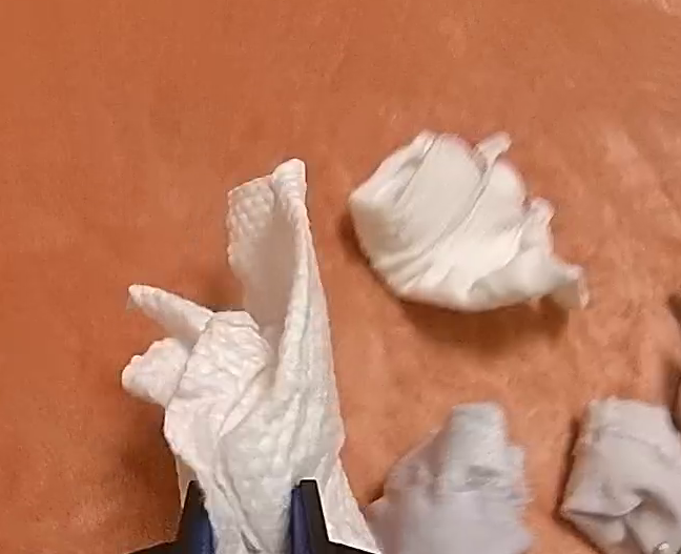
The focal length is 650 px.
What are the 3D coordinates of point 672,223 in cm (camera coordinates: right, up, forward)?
(21.5, 3.8, 38.0)

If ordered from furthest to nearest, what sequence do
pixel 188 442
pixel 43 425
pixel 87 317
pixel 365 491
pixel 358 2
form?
pixel 358 2, pixel 365 491, pixel 87 317, pixel 43 425, pixel 188 442

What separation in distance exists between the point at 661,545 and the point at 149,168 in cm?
24.6

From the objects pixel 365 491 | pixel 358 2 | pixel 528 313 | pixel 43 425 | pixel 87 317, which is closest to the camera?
pixel 43 425

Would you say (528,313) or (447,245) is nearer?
(447,245)

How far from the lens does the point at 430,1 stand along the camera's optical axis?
355 mm

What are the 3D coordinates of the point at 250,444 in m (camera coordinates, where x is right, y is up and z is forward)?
(-0.016, -0.029, 0.111)

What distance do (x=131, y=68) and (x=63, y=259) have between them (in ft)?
0.291

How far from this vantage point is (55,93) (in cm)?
21.3

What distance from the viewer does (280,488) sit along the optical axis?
11.2 centimetres

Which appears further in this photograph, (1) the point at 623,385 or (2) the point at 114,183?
(1) the point at 623,385

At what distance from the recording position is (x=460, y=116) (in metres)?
0.316

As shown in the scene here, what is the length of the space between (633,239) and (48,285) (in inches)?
12.08

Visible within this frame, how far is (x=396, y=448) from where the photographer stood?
0.216m

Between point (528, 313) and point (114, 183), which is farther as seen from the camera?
point (528, 313)

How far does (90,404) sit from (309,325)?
0.083 metres

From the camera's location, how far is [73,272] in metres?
0.188

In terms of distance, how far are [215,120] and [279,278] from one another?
12.5cm

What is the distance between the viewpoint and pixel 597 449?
234mm

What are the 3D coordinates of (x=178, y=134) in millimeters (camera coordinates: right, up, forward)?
(-59, 53, 230)

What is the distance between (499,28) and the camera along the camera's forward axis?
378 millimetres

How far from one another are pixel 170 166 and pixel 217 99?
0.134 ft

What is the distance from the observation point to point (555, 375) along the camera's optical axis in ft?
0.885
